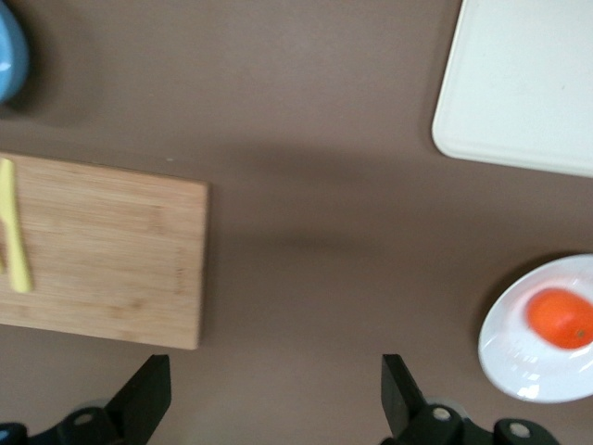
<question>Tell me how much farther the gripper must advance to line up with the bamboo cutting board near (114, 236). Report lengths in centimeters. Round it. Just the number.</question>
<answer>28</answer>
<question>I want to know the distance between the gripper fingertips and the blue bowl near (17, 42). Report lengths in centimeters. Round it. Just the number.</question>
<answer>40</answer>
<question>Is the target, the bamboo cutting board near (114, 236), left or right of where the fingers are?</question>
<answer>left</answer>
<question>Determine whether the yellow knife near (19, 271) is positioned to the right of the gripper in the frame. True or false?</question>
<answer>false</answer>
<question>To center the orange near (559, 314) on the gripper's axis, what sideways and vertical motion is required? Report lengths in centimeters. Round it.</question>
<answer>right by 32; down by 7</answer>
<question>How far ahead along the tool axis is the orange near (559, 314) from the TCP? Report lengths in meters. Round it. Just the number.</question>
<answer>0.26</answer>
